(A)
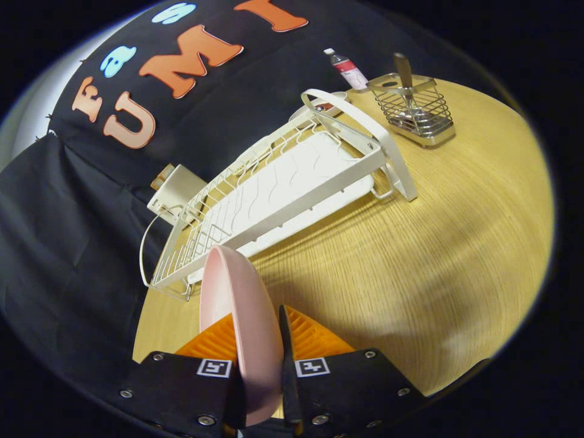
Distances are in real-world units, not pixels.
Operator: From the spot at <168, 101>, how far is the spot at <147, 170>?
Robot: approx 40.3cm
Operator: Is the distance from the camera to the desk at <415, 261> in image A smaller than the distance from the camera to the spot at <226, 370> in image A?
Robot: no
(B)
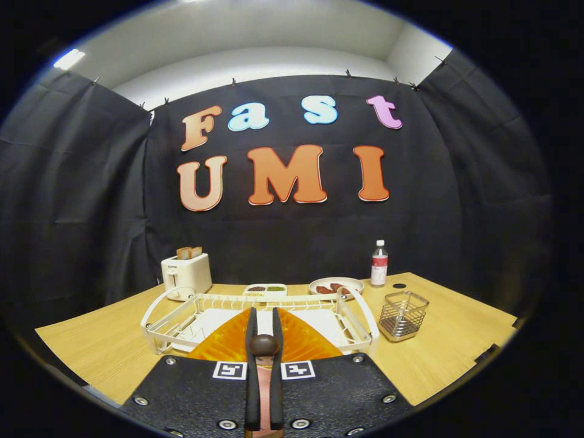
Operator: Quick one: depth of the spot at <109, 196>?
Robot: 64.0cm.
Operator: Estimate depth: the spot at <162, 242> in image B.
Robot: 85.4cm, roughly.
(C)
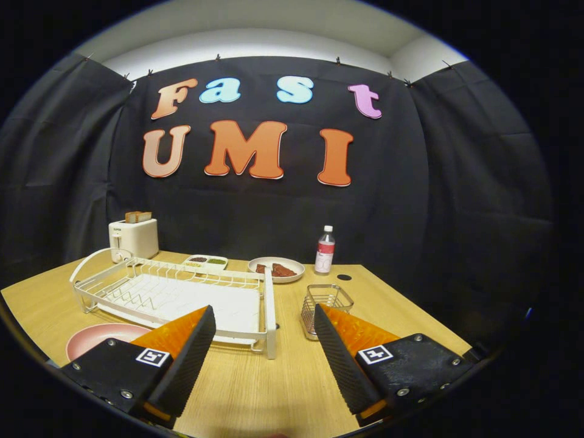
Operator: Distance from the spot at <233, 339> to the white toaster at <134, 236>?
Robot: Just about 49.1cm.
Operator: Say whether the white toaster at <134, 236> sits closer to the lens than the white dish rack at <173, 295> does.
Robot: no
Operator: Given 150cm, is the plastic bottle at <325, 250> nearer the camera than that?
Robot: yes
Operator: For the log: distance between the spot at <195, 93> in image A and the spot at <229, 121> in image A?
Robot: Straight line: 19.3cm.
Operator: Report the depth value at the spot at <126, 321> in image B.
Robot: I'd estimate 32.6cm.
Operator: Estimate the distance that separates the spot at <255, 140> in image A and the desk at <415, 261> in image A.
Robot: Looks like 74.4cm.
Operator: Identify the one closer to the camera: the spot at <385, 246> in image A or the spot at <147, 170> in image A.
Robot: Pretty sure it's the spot at <385, 246> in image A.
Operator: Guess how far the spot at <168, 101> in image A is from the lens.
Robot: The depth is 52.9cm.
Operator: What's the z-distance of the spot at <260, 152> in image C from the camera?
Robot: 80.3cm or so.
